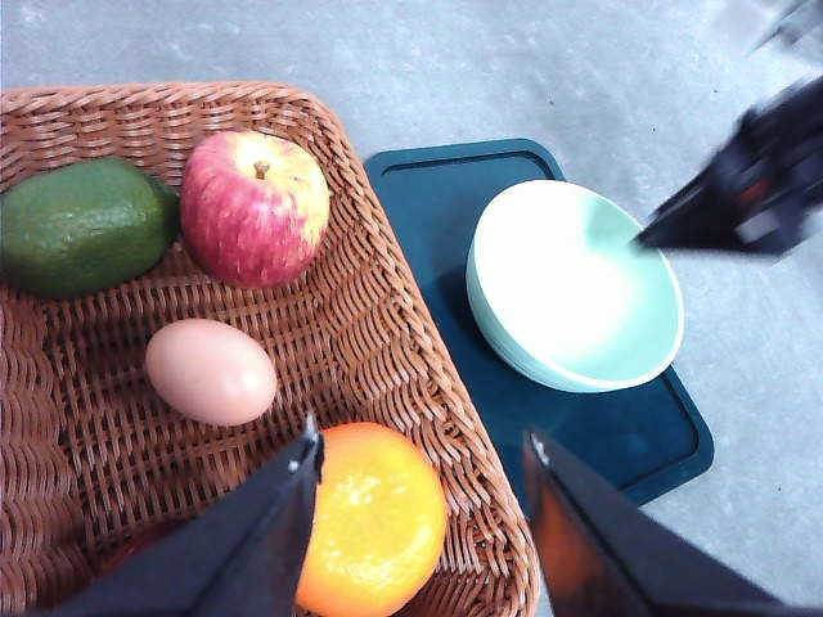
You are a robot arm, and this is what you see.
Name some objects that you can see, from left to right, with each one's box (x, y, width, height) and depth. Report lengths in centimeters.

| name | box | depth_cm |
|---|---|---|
| brown wicker basket | [0, 82, 539, 535] | 25.6 |
| green avocado | [0, 157, 180, 141] | 24.9 |
| pink egg | [145, 319, 131, 106] | 25.3 |
| red apple | [180, 131, 149, 157] | 26.4 |
| orange fruit | [297, 423, 151, 194] | 22.9 |
| dark blue tray | [365, 139, 349, 365] | 37.9 |
| white bowl | [467, 180, 217, 212] | 39.6 |

